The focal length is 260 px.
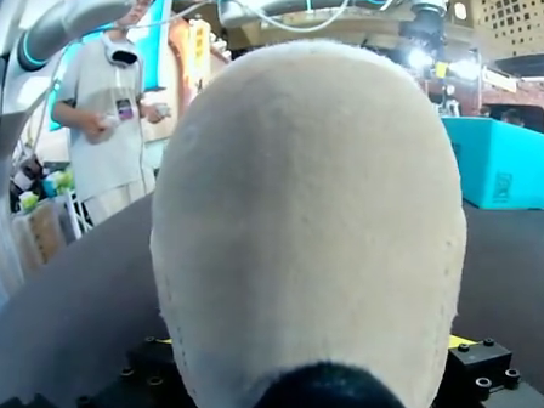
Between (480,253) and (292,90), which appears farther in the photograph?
(480,253)

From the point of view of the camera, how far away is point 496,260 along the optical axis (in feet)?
0.54

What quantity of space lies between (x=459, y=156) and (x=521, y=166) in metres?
0.12

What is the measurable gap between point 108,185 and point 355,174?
3.564ft

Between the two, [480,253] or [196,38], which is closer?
[480,253]

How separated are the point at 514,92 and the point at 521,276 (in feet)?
18.88

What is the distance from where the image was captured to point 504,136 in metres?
0.25

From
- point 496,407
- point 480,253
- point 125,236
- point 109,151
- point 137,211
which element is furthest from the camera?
point 109,151

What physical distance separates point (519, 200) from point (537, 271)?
0.22m

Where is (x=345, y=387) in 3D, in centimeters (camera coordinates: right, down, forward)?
(1.2, 3.2, 3.5)

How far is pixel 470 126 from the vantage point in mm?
305

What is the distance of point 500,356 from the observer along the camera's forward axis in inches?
1.73

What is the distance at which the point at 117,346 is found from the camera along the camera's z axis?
0.13 metres

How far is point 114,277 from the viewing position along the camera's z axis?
214mm

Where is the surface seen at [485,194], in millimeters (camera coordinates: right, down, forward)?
(310, -25, 282)

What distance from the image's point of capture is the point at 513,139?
0.805 feet

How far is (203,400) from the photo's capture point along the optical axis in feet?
0.15

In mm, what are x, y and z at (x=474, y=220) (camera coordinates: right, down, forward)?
(258, 14, 254)

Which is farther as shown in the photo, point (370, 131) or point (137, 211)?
point (137, 211)

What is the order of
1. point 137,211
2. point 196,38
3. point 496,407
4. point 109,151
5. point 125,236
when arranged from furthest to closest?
point 196,38 > point 109,151 > point 137,211 > point 125,236 > point 496,407

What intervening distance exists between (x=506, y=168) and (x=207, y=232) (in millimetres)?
422

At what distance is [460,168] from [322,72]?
0.43m

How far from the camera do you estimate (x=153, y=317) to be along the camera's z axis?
0.511 ft
